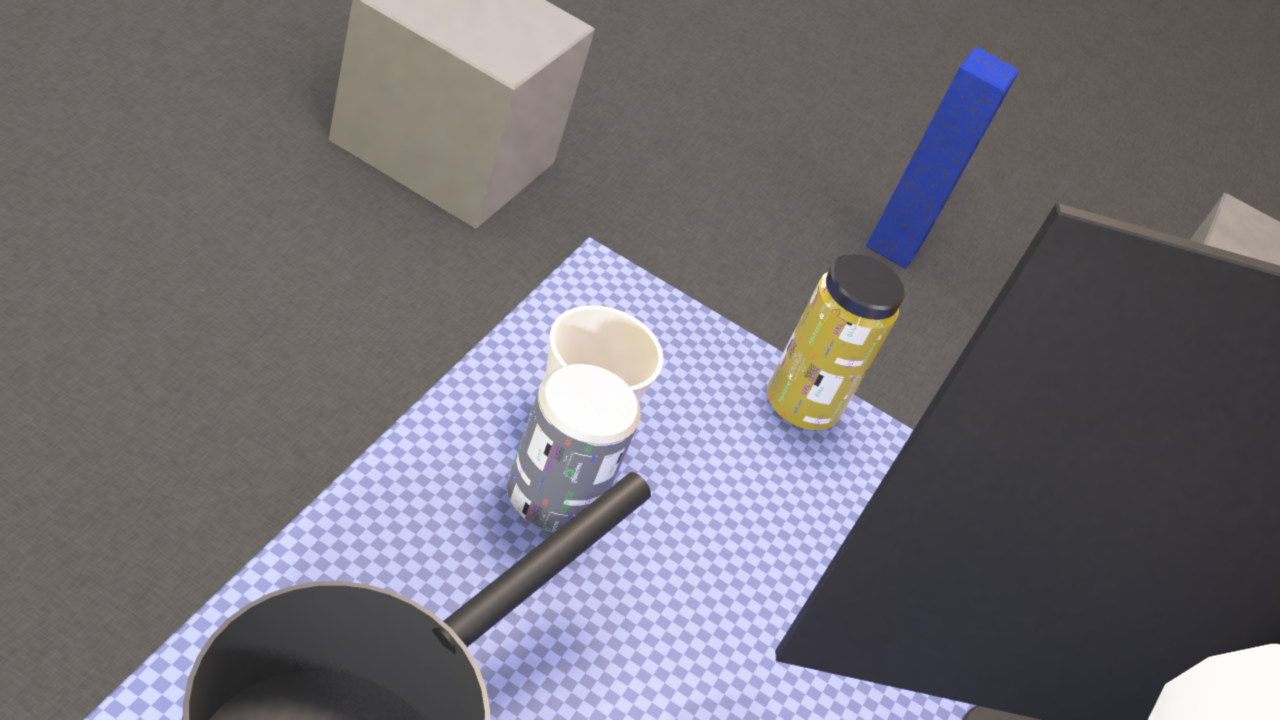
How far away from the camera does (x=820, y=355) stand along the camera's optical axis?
1.158 m

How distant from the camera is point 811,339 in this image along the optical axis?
45.61 inches

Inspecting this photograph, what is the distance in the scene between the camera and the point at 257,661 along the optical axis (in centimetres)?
89.4

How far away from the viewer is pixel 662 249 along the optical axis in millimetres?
2494

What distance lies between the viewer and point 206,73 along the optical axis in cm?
247.4

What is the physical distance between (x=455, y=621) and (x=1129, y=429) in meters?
0.404

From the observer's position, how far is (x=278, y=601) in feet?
2.821

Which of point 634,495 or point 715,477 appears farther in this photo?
point 715,477

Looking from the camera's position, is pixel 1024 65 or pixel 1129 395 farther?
pixel 1024 65

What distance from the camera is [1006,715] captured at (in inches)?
41.59

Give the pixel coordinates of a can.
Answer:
(571, 444)

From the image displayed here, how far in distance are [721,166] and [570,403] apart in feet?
5.776

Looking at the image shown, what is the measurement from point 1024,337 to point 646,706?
423 mm

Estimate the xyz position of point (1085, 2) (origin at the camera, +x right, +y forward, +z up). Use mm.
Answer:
(1116, 3647, 896)

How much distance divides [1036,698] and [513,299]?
150.4 centimetres

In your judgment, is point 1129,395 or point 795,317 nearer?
point 1129,395

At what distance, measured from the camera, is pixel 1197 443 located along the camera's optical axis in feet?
2.409

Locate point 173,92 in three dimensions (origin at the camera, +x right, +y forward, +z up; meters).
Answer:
(-0.774, 2.415, 0.444)
